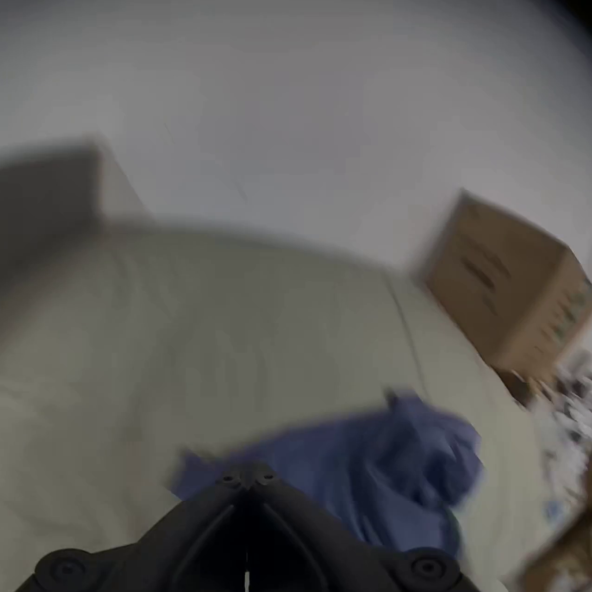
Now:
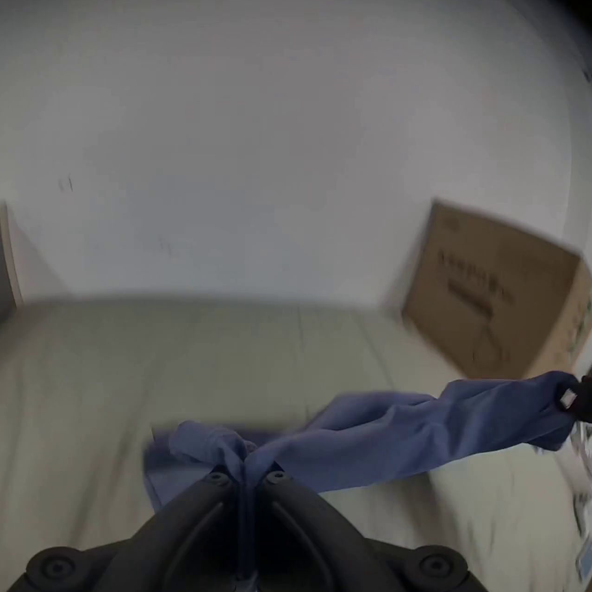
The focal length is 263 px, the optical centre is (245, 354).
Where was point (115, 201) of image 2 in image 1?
[205, 145]
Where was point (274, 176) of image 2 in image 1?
[335, 148]
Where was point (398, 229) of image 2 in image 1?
[429, 209]
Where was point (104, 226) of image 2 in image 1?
[191, 163]
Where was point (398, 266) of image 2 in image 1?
[425, 239]
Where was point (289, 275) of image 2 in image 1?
[335, 228]
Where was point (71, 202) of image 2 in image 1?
[164, 140]
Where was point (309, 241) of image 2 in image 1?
[355, 204]
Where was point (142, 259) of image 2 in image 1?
[219, 195]
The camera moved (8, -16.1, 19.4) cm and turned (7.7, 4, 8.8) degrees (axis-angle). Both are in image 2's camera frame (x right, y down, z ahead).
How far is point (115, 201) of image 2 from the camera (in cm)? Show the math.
Same point in image 1: (205, 145)
Lens distortion: too large to triangulate
Depth by eye ≈ 64.7 cm
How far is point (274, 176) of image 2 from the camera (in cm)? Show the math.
Same point in image 1: (335, 148)
Lens distortion: too large to triangulate
Depth by eye ≈ 66.7 cm
